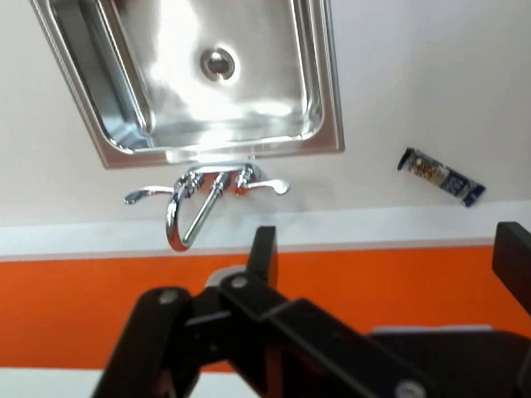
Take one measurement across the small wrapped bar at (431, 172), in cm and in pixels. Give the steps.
Physical span ≈ 16.7 cm
Opposite edges: (402, 156), (479, 198)
Span in the image = √((479 - 402)² + (198 - 156)²) = 88 px
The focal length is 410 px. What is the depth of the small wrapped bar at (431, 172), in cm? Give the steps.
Distance = focal length · physical span / span in the image = 410 · 16.7 / 88 = 77.8 cm
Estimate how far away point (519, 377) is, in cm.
7.3
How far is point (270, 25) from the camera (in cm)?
73.5
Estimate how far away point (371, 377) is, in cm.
7.2
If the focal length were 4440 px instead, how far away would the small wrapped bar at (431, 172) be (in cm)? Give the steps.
Distance = focal length · physical span / span in the image = 4440 · 16.7 / 88 = 842.6 cm
